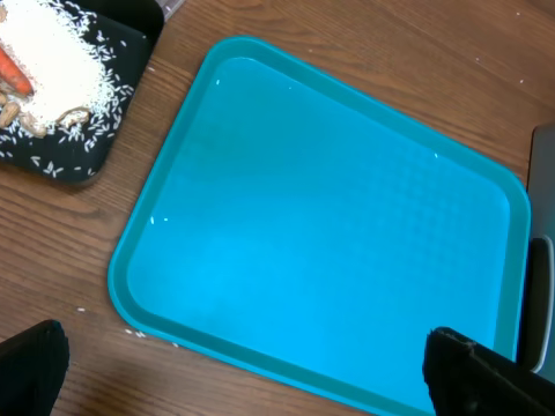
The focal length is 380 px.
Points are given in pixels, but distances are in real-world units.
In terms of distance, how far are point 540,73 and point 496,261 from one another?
297 mm

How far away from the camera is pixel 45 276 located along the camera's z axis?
28.6 cm

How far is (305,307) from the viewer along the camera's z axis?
355mm

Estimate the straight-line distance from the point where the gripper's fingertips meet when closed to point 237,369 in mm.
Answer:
254

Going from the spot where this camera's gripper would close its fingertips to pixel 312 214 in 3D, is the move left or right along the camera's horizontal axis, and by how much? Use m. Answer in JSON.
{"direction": "right", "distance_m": 0.043}

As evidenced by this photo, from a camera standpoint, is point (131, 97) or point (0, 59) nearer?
point (0, 59)

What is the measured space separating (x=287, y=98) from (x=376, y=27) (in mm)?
168

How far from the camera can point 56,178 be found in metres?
0.302

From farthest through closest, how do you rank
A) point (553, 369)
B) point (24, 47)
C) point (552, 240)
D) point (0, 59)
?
point (552, 240), point (553, 369), point (24, 47), point (0, 59)

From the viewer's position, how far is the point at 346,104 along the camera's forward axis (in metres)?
0.421

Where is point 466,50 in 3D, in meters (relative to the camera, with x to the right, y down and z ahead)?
(0.248, -0.208, 0.513)

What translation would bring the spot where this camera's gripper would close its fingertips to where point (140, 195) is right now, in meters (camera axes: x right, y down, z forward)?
(-0.107, -0.044, 0.214)

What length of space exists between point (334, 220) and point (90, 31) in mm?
297

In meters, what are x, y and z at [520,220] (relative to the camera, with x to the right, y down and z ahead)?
(0.285, 0.014, 0.463)

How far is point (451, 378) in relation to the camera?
0.287 feet

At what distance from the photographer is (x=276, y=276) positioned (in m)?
0.351

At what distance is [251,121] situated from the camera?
378 mm

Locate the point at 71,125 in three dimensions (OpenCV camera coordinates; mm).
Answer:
(-181, -72, 314)

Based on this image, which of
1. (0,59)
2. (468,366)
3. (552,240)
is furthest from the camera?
(552,240)

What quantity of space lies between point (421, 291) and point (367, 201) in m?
0.109

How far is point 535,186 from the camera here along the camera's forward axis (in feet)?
1.591

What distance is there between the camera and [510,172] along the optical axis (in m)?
0.466

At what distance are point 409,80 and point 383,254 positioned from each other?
0.220 metres

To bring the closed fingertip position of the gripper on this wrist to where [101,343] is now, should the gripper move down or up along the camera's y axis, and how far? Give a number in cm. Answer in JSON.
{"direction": "down", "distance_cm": 7.5}

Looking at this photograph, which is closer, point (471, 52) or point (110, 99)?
point (110, 99)

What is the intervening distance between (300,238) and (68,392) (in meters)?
0.233

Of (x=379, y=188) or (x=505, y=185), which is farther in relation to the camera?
(x=505, y=185)
